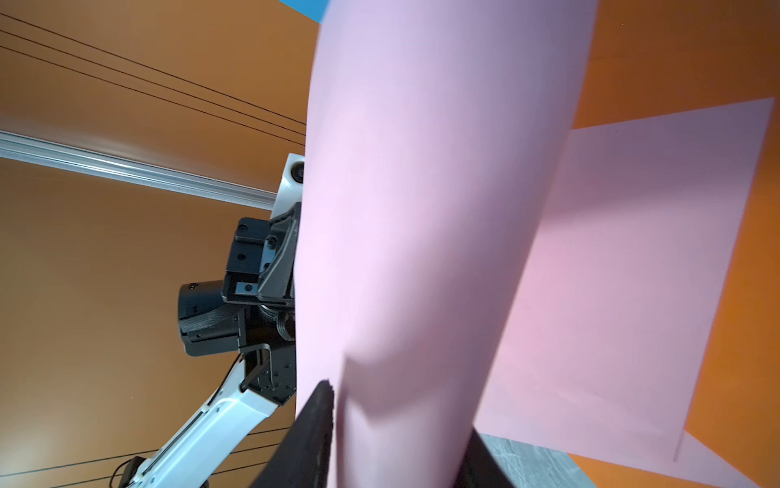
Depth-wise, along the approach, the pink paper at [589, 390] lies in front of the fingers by 7.8cm.
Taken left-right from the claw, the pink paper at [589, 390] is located 15.9cm to the right.
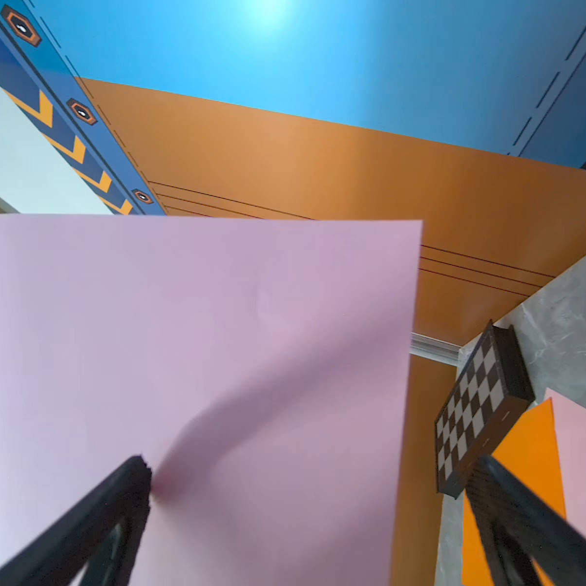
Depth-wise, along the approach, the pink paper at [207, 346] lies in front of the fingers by 2.2cm.
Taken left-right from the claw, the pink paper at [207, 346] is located 3.3cm to the left.
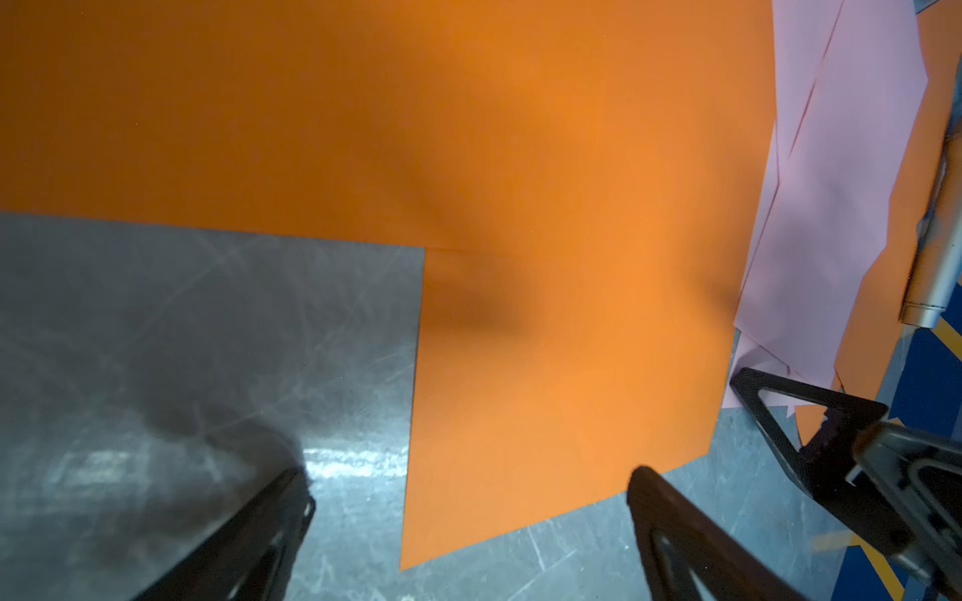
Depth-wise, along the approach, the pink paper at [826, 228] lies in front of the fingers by 19.0cm.
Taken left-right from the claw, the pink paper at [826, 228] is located 27.5cm to the right.
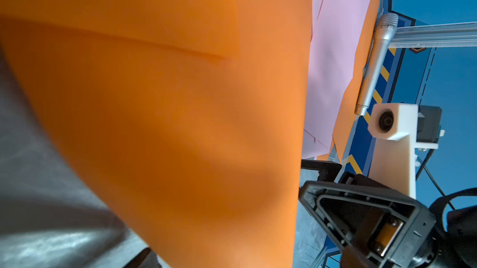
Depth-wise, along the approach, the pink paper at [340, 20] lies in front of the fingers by 25.6cm.
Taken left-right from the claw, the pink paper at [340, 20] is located 12.6cm to the right.
